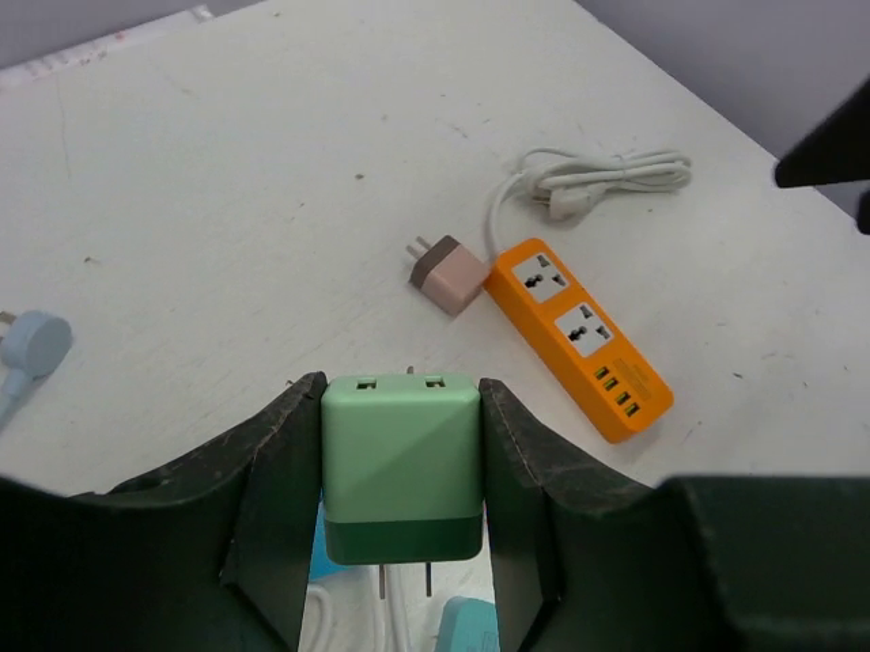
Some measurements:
(1) After a horizontal flip of the picture, which one should I tell a viewer is the rightmost, the teal charger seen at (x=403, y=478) or the orange power strip?
Solution: the teal charger
(2) Taking image rows numbered from the top, is the row of the teal charger minus the row of the socket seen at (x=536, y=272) positive or negative?
Solution: positive
(3) In a mirrored copy of this image, which would be further right, the orange power strip or the teal charger?
Solution: the teal charger
(4) A time-of-flight sensor at the camera times light round trips. Which gives the shorter round trip: the plug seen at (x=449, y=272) or the teal charger?
Solution: the teal charger
(5) To stretch a string straight from the camera to one object, which needs the longer string, the teal charger or the orange power strip?
Solution: the orange power strip
(6) Is a small cleared corner of the counter enough for the orange power strip if it's enough for the socket?
Solution: no
